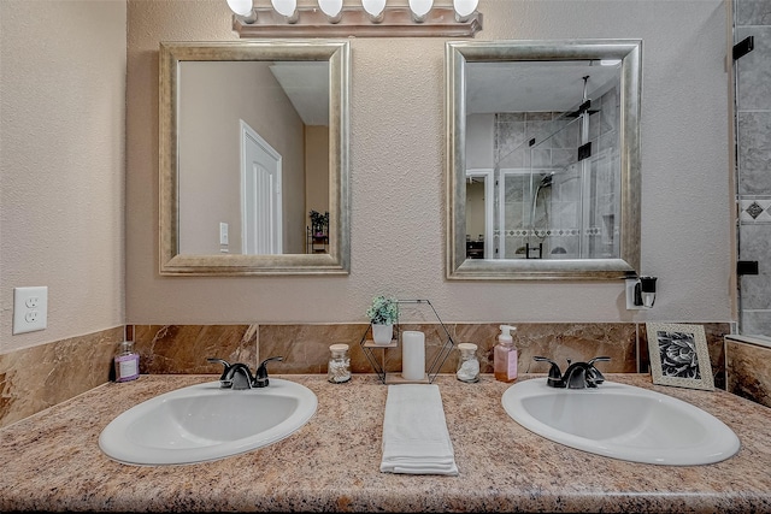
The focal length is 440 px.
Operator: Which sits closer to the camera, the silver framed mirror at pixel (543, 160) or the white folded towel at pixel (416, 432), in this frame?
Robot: white folded towel
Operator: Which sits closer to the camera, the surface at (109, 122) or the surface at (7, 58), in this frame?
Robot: surface at (7, 58)
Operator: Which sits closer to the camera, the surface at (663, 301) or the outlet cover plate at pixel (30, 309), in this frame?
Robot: outlet cover plate at pixel (30, 309)
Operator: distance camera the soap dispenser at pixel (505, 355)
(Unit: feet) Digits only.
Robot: 4
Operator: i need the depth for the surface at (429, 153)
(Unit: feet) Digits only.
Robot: 5
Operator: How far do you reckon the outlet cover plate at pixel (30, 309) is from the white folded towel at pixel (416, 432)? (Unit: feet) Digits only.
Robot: 3
